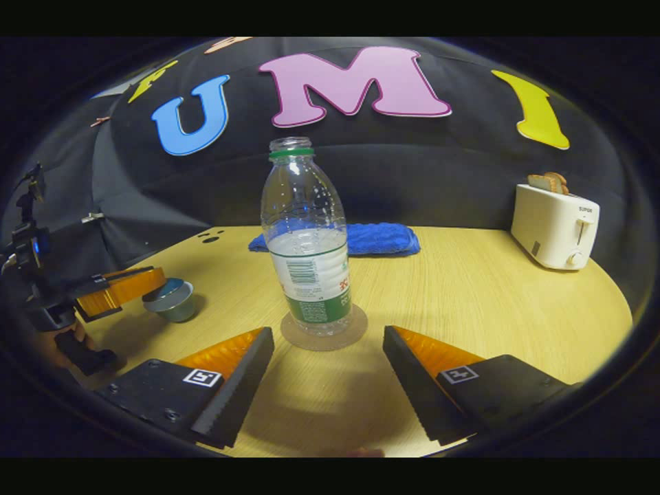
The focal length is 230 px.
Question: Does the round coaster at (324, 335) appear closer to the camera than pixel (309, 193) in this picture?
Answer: no

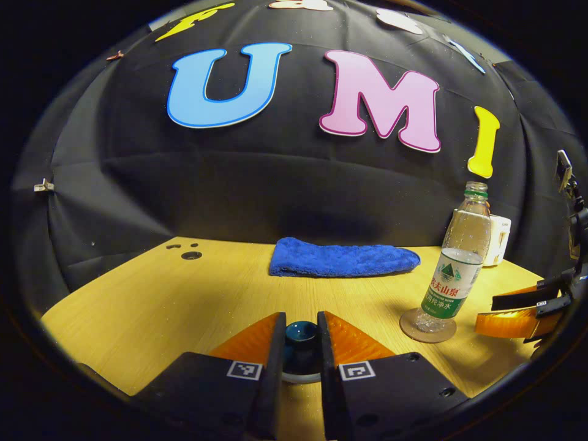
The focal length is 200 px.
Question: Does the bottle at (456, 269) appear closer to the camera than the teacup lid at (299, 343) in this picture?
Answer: no

